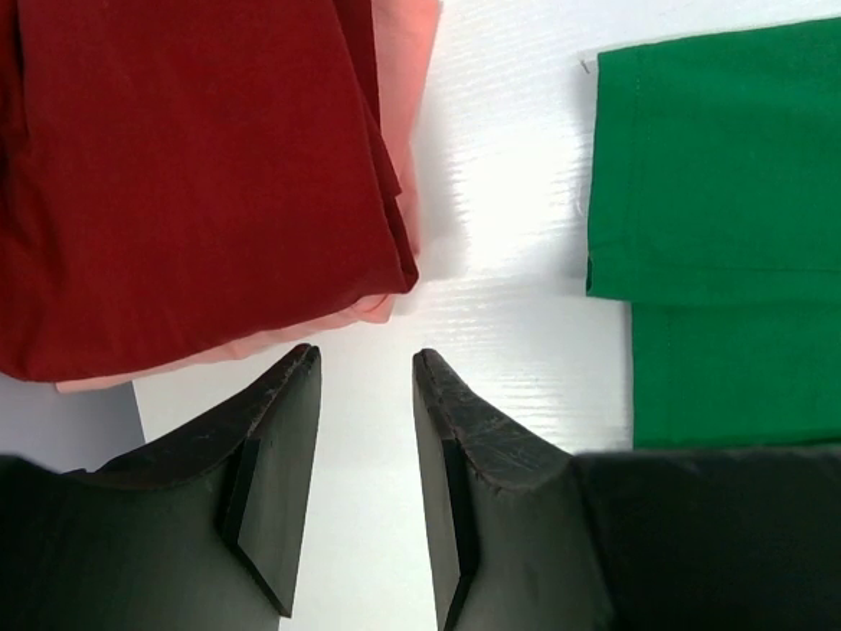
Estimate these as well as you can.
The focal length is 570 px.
Operator: Mirror this picture across its horizontal midline: is the green cloth at (x=714, y=221) now right or left of centre?
a) left
b) right
Robot: b) right
Operator: If you stood in front of the camera facing into its lens, which hand would be on the side of the green cloth at (x=714, y=221): right or left?
a) right
b) left
Robot: b) left
